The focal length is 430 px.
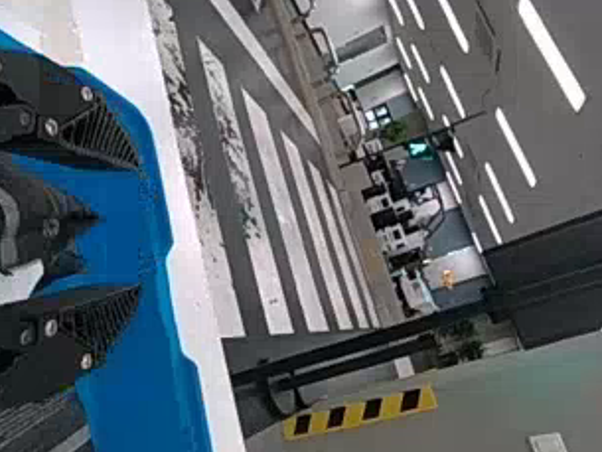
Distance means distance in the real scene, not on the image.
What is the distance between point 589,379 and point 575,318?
27.62 inches

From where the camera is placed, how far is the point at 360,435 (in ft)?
6.843

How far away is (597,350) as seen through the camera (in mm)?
1872

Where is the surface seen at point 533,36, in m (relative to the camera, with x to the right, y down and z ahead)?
(2.255, -1.842, 4.245)

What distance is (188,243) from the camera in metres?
0.493

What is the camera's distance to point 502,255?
1.459m

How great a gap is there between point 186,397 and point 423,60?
816.0cm

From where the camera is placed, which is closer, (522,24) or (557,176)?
(522,24)

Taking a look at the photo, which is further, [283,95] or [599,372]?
[283,95]

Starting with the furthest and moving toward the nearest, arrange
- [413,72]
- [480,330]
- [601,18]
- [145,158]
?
[480,330] → [413,72] → [601,18] → [145,158]

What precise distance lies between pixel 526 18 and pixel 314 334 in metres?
3.657

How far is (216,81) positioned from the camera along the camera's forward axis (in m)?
3.233

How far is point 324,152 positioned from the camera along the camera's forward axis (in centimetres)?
696.4

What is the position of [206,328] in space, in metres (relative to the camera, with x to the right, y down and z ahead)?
(-0.104, 0.112, 0.463)

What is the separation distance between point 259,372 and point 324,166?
5293mm

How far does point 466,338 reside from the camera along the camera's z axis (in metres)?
12.335

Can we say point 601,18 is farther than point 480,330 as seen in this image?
No

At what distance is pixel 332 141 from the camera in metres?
7.508

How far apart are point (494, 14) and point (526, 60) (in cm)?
78.2

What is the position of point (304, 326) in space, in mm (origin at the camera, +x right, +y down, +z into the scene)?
(25, 739, 3151)

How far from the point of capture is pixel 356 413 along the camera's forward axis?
2.115 m

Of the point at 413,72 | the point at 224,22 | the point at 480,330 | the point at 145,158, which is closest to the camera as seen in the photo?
the point at 145,158

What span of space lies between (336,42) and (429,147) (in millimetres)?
2863
